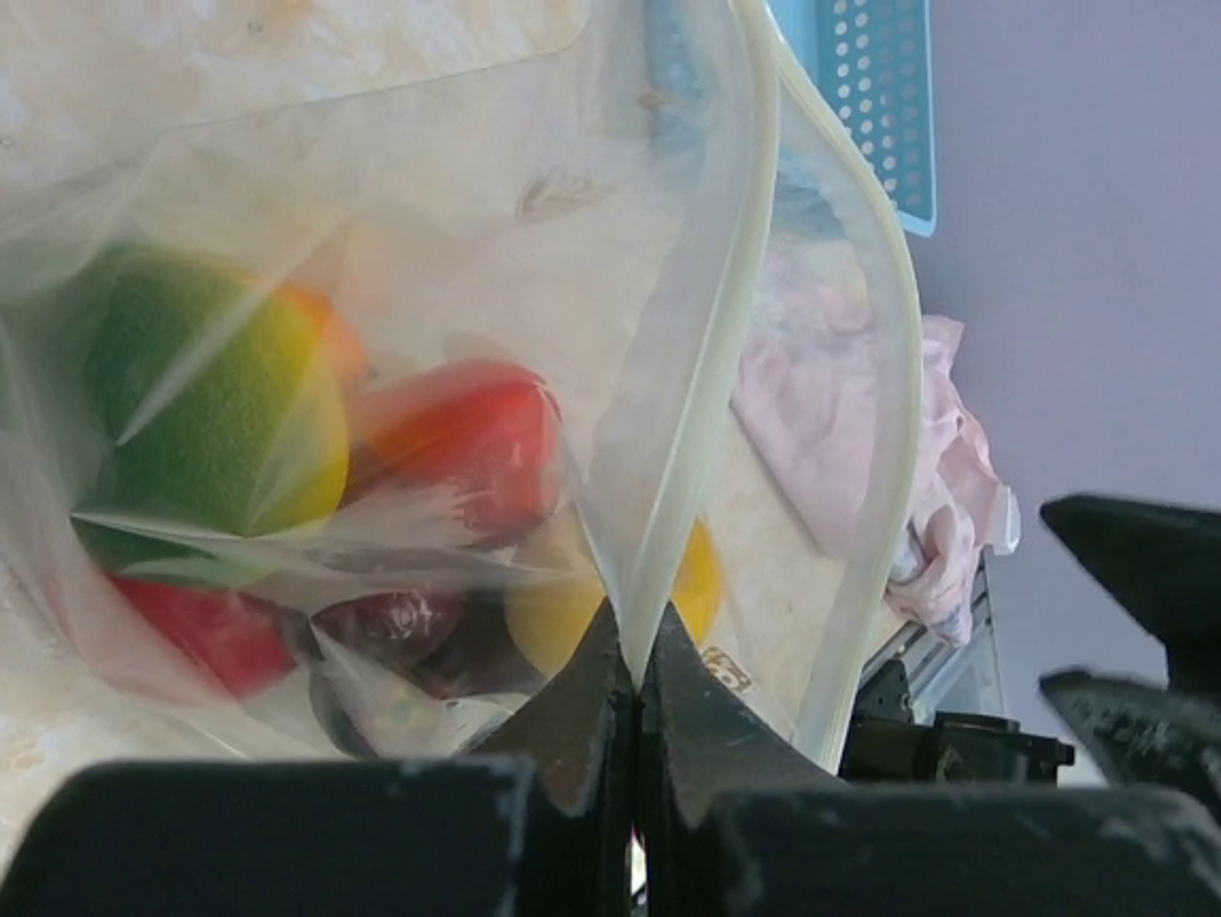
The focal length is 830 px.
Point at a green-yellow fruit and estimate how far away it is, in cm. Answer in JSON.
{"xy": [207, 377], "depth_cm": 24.3}
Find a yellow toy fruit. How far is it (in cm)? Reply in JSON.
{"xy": [547, 615], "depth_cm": 24.6}
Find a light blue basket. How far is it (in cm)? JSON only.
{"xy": [864, 52], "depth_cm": 58.2}
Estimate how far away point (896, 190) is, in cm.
57.3
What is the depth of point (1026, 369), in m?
0.751
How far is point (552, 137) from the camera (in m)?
0.428
